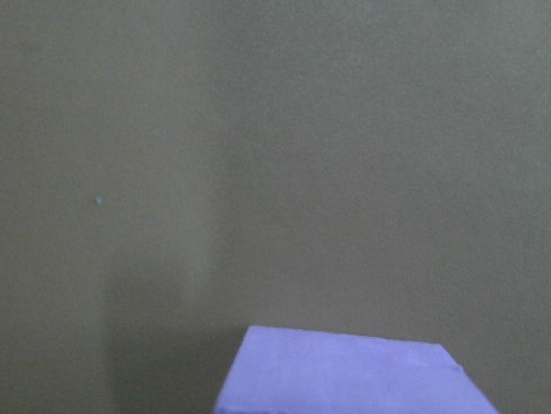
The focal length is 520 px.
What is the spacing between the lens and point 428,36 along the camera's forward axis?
0.16 m

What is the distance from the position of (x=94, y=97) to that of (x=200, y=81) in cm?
3.4

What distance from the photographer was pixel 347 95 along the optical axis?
0.16 meters

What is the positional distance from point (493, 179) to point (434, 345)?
0.06 meters

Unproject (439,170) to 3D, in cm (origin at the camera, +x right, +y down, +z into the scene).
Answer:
(5.2, -1.1, 16.0)

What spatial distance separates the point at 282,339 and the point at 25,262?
0.09 m

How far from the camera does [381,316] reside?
16.3 cm

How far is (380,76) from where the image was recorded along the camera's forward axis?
0.523ft

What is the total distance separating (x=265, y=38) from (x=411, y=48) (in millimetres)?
46

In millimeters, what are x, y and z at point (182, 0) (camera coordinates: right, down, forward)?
(-29, -65, 162)

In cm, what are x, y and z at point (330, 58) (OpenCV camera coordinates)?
(1.7, -4.7, 16.0)

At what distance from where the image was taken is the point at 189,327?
0.17 metres

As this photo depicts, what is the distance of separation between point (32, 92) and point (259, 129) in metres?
0.07

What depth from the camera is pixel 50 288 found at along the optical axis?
16.8 cm

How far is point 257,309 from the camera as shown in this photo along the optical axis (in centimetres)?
16.5

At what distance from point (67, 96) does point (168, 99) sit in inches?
1.24

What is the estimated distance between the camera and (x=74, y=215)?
16.7cm

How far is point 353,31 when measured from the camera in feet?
0.52
